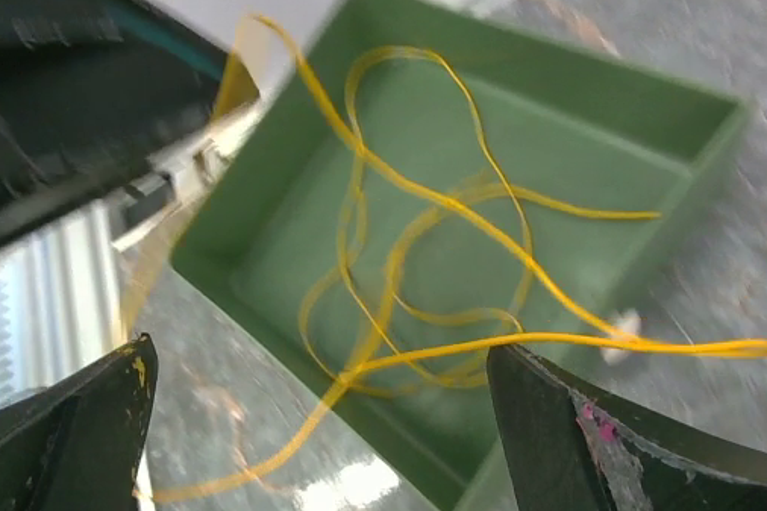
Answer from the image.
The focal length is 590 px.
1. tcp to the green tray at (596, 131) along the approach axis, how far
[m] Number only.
0.156
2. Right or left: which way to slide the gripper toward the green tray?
right
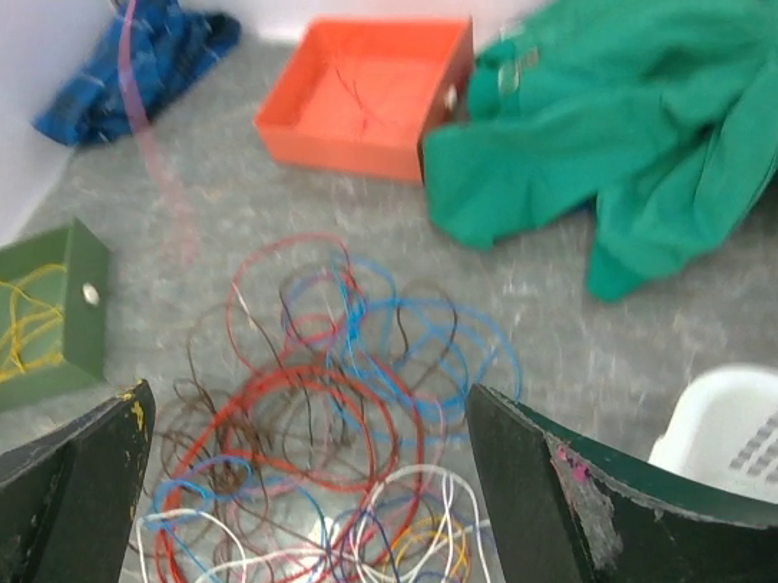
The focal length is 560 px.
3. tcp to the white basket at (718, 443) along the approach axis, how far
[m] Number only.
0.092
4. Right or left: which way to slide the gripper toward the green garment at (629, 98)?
right
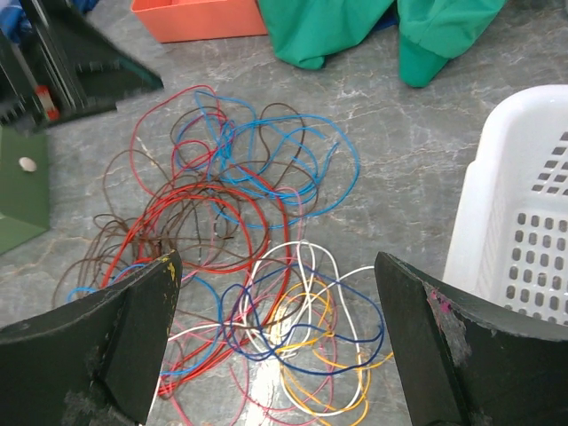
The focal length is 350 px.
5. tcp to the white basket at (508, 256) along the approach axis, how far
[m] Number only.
0.072
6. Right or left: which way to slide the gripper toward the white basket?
right
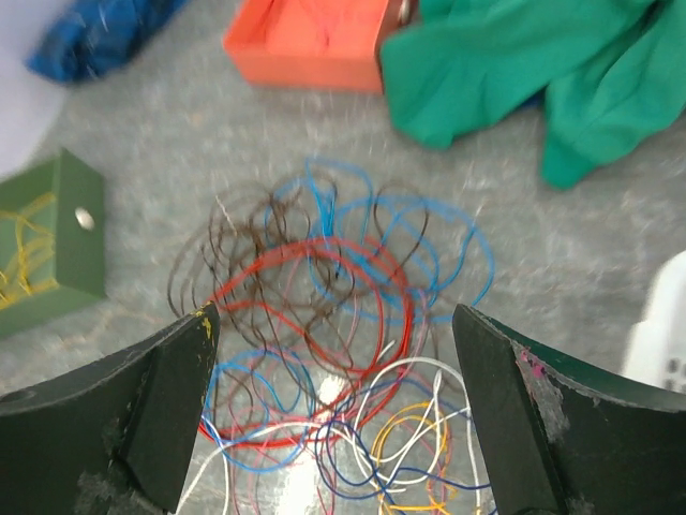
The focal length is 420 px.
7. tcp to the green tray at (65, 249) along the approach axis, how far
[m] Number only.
0.217
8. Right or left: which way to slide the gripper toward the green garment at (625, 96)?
right
